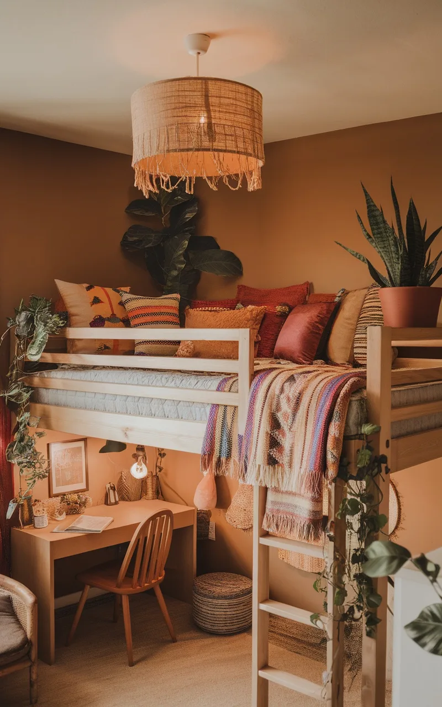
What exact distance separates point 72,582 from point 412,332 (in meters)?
2.94

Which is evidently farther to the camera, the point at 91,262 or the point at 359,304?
the point at 91,262

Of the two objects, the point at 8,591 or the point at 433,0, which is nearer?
the point at 433,0

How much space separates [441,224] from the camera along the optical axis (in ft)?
11.1

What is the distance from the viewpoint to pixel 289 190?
162 inches

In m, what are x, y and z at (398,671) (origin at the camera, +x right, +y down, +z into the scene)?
(0.29, 0.52, 1.04)

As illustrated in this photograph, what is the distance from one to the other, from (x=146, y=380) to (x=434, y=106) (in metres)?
2.07

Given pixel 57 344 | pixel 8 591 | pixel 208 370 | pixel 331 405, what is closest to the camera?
pixel 331 405

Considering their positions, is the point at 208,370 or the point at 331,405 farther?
the point at 208,370

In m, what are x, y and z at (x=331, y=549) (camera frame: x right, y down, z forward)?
(0.38, 0.67, 2.18)

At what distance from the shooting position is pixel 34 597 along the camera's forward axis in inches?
123

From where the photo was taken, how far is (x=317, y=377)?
224 cm

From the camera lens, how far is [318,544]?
230cm

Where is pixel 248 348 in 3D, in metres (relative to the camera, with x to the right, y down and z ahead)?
(0.10, -0.02, 2.37)

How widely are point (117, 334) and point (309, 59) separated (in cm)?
149

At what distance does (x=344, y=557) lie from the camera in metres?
2.17

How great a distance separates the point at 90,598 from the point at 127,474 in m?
0.85

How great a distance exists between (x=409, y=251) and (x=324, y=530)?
118 centimetres

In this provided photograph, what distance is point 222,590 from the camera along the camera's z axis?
386 cm

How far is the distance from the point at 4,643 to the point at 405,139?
10.8 ft

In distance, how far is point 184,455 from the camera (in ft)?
15.1

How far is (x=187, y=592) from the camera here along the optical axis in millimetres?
4359

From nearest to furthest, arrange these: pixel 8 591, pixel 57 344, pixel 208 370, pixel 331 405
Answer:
pixel 331 405 → pixel 208 370 → pixel 8 591 → pixel 57 344
